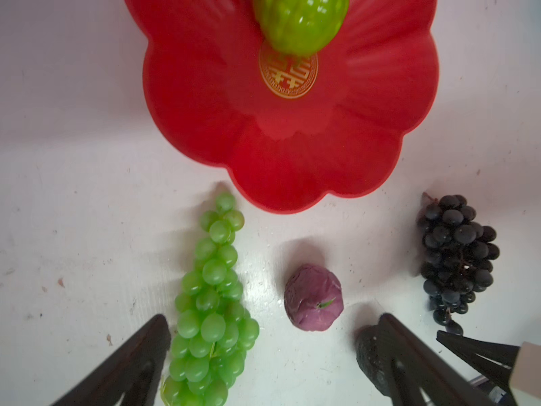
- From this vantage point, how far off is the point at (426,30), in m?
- About 0.199m
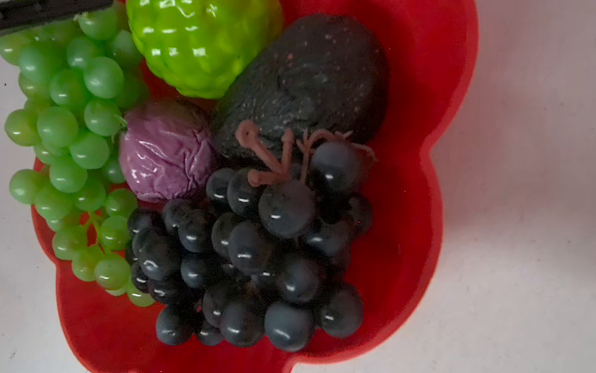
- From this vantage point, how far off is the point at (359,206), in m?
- About 0.162m
